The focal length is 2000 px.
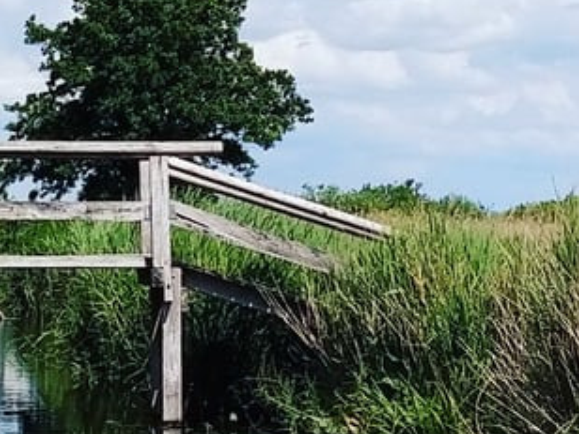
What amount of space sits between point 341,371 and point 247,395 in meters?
2.91

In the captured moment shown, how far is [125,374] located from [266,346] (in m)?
3.81

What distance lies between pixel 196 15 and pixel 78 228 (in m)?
21.5

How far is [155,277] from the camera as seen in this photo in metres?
19.3

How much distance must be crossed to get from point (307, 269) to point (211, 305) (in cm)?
221

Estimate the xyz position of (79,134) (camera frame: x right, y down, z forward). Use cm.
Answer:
(-487, -193, 4630)

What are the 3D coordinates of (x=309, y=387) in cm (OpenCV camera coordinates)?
(19, 161, 1886)

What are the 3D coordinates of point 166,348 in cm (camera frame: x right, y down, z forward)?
(-121, 130, 1968)

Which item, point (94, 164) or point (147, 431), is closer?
point (147, 431)

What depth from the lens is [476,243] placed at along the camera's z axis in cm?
1713

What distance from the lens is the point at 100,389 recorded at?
24509 mm

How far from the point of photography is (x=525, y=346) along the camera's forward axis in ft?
47.0

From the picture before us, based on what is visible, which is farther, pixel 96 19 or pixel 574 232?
pixel 96 19

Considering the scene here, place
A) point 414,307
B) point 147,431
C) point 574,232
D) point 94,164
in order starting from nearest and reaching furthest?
point 574,232 → point 414,307 → point 147,431 → point 94,164

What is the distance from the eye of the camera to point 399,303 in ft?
55.4

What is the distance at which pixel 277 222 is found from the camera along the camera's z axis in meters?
22.6

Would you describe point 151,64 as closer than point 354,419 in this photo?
No

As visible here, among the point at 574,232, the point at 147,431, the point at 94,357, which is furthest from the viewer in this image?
the point at 94,357

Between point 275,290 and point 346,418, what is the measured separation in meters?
2.21

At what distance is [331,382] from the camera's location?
1820 cm

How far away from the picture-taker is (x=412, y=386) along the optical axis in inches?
650

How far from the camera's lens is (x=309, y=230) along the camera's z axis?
2229cm

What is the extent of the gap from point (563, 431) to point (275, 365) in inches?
295
